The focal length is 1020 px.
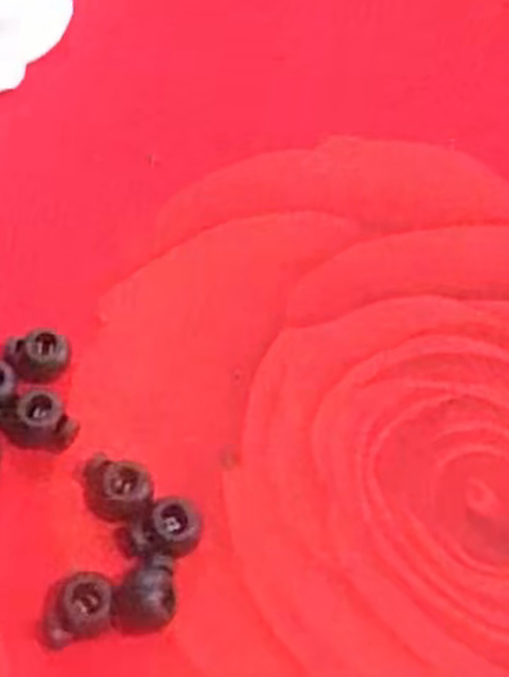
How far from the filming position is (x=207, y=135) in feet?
1.170

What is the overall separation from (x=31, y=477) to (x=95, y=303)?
60 millimetres

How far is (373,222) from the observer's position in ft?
1.135

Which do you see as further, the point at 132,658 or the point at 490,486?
the point at 490,486

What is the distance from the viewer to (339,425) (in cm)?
30.8

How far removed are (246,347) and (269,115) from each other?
0.097 metres

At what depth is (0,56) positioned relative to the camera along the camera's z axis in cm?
35.1

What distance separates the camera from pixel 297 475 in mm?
300

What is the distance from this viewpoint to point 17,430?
0.937ft

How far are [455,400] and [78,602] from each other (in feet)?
0.418

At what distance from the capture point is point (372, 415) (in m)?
0.311

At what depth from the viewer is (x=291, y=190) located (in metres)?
0.349

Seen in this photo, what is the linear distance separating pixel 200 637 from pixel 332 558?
4.2 centimetres

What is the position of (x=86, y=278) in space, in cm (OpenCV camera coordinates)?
(-5.4, -1.9, 32.2)

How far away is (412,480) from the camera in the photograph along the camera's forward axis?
0.302m

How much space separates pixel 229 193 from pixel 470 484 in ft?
0.401

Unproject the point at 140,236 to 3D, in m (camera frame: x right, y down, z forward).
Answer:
(-0.038, -0.034, 0.332)

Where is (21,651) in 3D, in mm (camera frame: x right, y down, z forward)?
(-58, 77, 262)
